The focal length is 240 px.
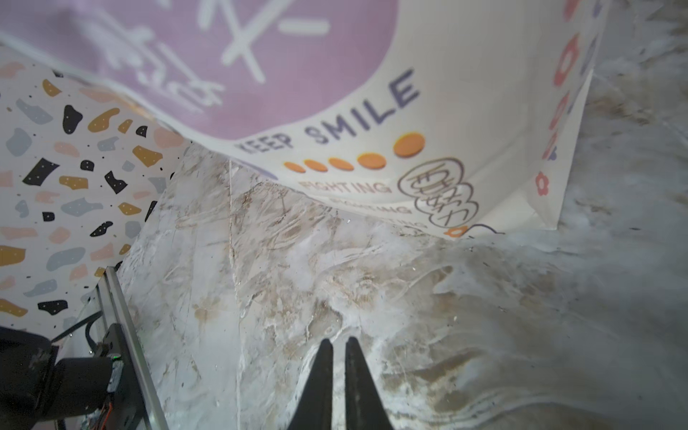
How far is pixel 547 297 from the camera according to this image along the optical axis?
136 millimetres

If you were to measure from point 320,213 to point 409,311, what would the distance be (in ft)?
0.420

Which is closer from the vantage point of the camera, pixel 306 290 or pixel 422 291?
pixel 422 291

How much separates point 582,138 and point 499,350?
5.42 inches

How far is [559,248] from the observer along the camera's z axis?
0.463ft

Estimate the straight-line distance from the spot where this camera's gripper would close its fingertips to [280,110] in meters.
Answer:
0.083

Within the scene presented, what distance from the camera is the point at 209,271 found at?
1.073 ft

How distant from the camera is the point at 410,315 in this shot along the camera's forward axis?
0.171 metres

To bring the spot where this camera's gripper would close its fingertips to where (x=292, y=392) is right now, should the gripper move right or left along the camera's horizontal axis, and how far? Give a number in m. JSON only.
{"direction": "left", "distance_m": 0.037}

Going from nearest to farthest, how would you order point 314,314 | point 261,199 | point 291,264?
point 314,314
point 291,264
point 261,199

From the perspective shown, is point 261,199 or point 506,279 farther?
point 261,199

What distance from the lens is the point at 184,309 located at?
32.5cm

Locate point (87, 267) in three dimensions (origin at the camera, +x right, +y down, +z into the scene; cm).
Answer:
(-55.6, 11.2, 53.1)

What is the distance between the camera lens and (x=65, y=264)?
1.658ft

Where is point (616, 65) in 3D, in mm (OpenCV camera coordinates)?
(187, -93, 161)

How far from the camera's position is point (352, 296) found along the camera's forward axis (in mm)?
200

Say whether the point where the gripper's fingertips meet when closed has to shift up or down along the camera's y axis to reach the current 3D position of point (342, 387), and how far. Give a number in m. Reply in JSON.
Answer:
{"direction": "down", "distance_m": 0.070}

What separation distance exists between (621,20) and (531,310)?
204 millimetres

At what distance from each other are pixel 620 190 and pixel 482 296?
94 millimetres

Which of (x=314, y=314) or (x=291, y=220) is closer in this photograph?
(x=314, y=314)

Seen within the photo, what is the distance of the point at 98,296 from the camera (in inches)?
20.30

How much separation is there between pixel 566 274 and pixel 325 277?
0.168 m

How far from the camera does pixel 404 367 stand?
16.1cm

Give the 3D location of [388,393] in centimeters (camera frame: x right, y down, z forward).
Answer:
(3.3, 11.2, 16.0)

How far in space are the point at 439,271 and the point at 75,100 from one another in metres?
0.705

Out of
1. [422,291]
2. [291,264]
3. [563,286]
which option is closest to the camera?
[563,286]

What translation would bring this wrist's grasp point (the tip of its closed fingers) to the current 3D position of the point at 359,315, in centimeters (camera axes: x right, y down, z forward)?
(1.8, 2.5, 9.7)
